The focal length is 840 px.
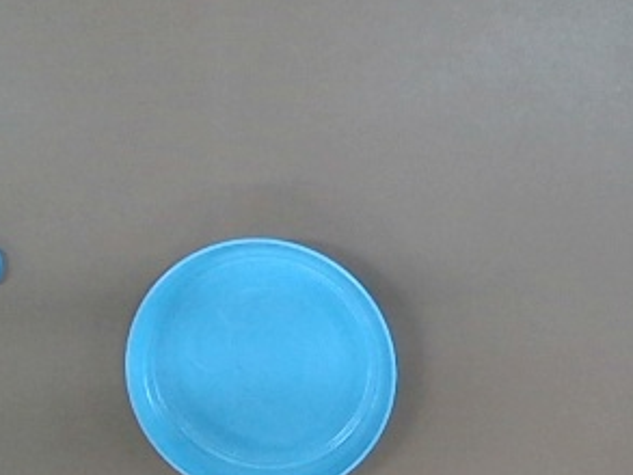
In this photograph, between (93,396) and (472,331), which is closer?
(472,331)

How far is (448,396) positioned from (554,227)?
0.488 feet

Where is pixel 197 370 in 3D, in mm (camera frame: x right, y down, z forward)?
(-89, 101, 640)

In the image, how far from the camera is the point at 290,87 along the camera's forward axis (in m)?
0.61

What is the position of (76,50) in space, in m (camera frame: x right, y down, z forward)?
(-0.171, -0.134, 0.633)

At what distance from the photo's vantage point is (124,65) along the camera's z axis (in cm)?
62.9

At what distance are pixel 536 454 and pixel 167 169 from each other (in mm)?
350

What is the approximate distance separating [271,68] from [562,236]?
0.24m

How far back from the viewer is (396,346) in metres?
0.62

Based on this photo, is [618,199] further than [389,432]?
No

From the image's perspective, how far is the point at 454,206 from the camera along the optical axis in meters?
0.61

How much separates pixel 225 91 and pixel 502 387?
0.30 meters

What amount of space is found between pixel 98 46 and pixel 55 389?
0.856 ft

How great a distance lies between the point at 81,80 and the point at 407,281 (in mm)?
279

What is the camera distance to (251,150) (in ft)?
2.04

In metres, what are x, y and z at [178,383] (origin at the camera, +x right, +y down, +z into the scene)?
(-0.103, 0.111, 0.642)

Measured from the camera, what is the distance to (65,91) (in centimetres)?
63.7

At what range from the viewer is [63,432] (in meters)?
0.66

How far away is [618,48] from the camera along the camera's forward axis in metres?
0.58

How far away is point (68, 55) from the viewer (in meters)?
0.63
